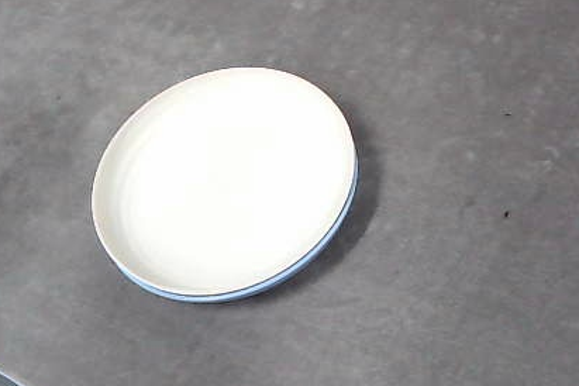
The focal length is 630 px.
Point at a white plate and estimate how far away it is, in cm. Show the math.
Pixel: (227, 179)
Opposite edges: (103, 245), (346, 124)
Span in pixels = √((346 - 103)² + (245 - 124)²) = 271 px
True span ≈ 20.1 cm
Depth = focal length · true span / span in pixels = 630 · 20.1 / 271 = 46.7 cm
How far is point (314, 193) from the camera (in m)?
0.462
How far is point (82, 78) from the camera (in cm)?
63.9
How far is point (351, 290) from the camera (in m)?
0.427
